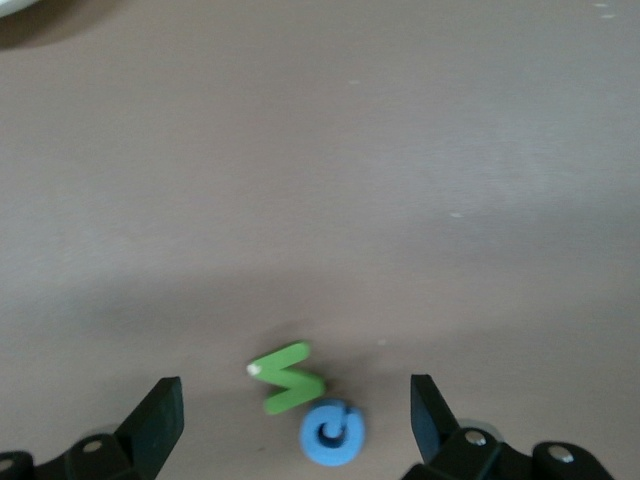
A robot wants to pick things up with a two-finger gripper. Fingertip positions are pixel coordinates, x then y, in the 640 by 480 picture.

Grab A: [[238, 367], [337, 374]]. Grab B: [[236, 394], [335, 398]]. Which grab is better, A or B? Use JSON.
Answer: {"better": "A", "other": "blocked"}

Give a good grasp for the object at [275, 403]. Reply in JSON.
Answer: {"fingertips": [[261, 432], [315, 315]]}

